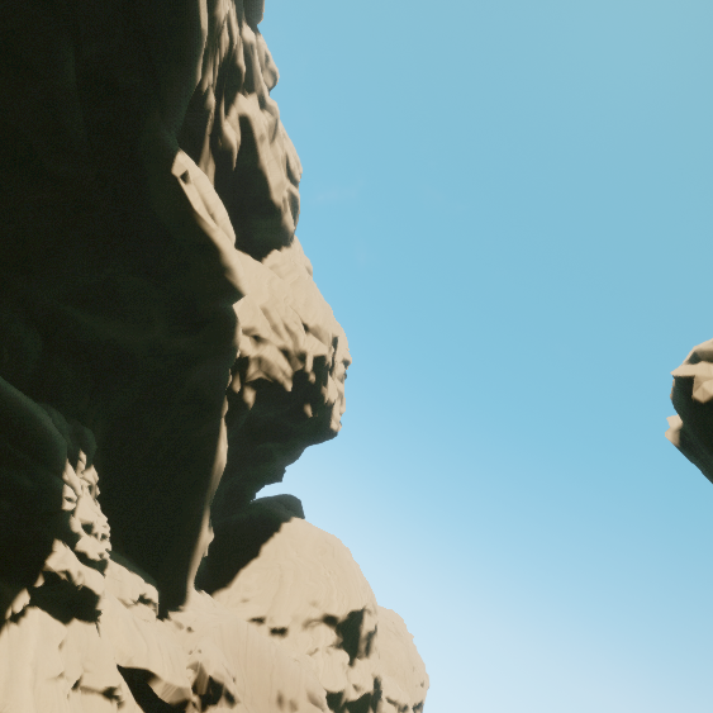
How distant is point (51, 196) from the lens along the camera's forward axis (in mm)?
15176

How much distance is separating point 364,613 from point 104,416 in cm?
3244

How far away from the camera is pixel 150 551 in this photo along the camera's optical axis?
77.6 ft

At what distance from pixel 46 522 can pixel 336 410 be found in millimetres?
41357

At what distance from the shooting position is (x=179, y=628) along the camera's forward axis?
2121 centimetres

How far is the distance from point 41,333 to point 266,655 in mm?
20339

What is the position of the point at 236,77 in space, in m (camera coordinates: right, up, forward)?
(-11.33, 26.28, 38.07)

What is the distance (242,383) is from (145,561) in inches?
492

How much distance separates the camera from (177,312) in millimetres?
21994

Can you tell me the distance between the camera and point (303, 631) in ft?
106

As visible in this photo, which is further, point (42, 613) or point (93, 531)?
point (93, 531)

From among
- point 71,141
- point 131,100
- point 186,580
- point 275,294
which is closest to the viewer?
point 71,141

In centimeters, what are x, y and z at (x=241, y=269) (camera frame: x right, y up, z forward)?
(-664, 507, 2358)

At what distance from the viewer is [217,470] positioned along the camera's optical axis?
27947mm

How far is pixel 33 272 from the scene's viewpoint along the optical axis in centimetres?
1633

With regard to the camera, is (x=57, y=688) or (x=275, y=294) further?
(x=275, y=294)

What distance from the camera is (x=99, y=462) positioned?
66.9 feet

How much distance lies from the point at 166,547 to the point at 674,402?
92.2 feet

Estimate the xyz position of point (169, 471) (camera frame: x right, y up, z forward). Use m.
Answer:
(-11.21, -6.86, 24.98)

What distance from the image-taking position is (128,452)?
22.6 metres

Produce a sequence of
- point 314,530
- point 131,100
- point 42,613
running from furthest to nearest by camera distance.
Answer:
point 314,530 > point 131,100 > point 42,613

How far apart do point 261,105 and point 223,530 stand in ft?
141
